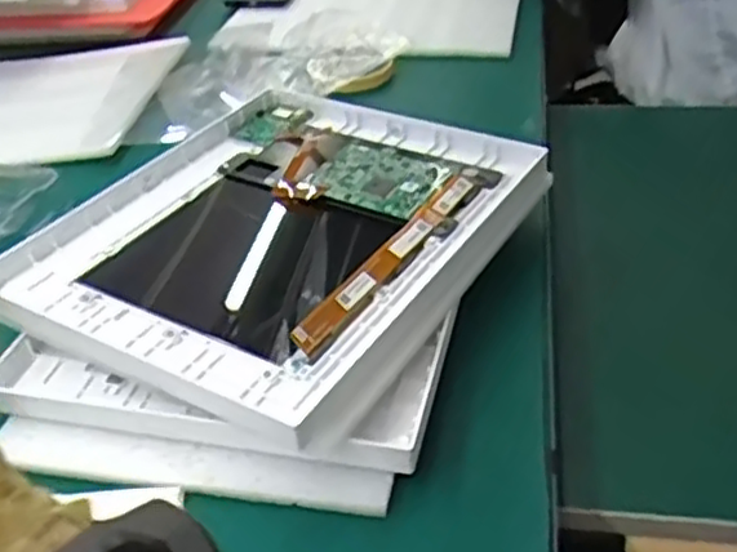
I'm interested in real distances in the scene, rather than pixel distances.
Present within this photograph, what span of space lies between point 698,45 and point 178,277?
36.27 inches

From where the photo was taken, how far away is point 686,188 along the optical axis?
2.595 feet

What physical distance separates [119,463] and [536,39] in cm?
64.3

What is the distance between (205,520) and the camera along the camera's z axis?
424 mm

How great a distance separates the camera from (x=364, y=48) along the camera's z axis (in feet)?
2.874

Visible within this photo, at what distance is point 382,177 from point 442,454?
8.85 inches

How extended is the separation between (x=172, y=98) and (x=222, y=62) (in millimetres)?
64

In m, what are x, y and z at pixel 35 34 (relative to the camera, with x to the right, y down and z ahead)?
(-0.404, -0.294, 1.018)

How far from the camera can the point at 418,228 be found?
1.776ft

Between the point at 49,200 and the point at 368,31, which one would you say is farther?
the point at 368,31

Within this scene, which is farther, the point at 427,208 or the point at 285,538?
the point at 427,208

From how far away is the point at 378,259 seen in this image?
519 millimetres

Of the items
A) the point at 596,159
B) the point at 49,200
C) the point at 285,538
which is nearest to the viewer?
the point at 285,538

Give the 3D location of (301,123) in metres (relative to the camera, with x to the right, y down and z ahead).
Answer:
(-0.055, -0.126, 0.687)

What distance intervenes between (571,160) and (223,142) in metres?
0.355

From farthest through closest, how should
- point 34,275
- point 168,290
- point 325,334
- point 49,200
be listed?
point 168,290, point 49,200, point 34,275, point 325,334

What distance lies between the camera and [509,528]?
1.342ft

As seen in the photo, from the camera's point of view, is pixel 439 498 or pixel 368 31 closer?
pixel 439 498

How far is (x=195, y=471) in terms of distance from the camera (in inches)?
17.52

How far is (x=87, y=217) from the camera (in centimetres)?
58.5

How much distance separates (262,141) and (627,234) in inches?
15.75

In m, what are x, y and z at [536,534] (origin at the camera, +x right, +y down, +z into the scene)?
(0.082, 0.126, 0.405)

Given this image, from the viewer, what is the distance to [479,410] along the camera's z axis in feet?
1.543
